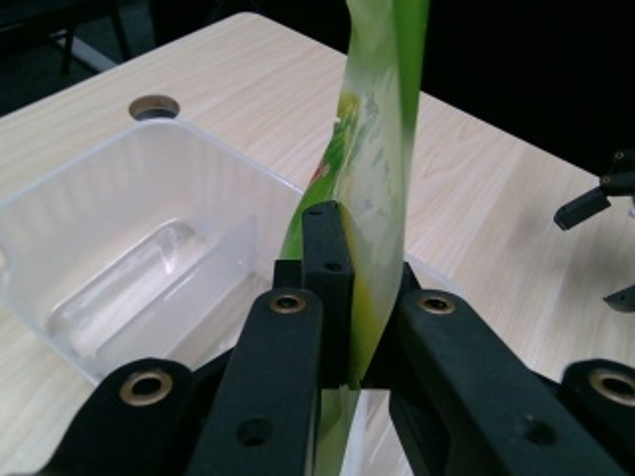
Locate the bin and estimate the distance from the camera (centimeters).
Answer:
[133,260], 31.5 centimeters

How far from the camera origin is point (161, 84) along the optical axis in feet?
1.510

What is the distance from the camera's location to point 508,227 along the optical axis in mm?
407

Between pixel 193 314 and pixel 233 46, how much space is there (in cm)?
38.1

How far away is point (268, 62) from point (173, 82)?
119mm

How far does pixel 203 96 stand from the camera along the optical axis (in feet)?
1.503

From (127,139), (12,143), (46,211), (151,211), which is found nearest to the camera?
(46,211)

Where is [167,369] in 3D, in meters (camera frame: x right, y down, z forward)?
(-0.022, 0.019, 0.063)

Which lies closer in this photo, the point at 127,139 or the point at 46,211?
the point at 46,211

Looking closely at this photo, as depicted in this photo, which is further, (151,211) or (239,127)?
(239,127)

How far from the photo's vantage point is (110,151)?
0.265 metres

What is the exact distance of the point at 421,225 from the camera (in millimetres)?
389

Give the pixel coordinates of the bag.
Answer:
(374,167)

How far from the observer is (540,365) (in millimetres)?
318

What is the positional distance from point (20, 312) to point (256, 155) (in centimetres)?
24.0

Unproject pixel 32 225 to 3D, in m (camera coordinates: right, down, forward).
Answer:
(-0.163, -0.007, 0.242)

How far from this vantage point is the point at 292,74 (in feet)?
1.672

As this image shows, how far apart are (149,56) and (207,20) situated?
102.5cm

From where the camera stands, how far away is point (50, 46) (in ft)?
5.008
